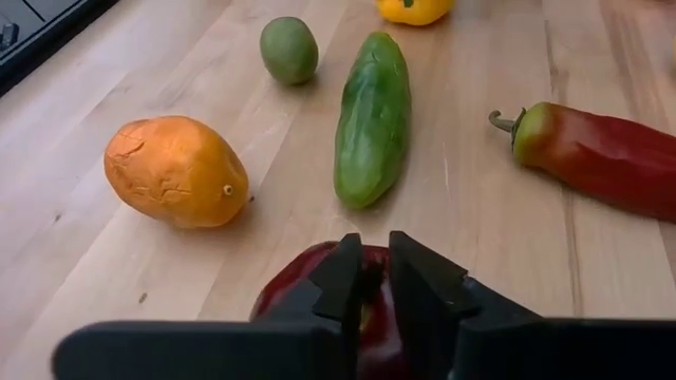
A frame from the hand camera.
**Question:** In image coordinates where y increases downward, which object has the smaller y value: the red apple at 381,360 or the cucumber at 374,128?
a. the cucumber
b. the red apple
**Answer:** a.

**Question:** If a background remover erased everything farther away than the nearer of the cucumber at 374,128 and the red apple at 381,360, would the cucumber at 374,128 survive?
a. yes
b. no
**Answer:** b.

